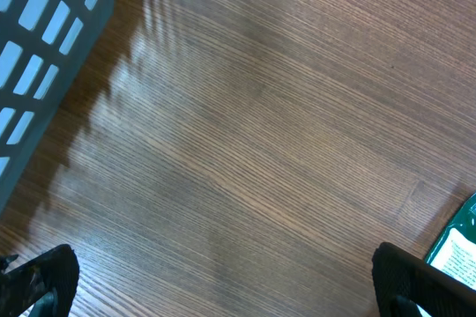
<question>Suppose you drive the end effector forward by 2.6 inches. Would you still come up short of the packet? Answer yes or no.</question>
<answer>Yes.</answer>
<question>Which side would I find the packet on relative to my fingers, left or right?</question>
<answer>right</answer>
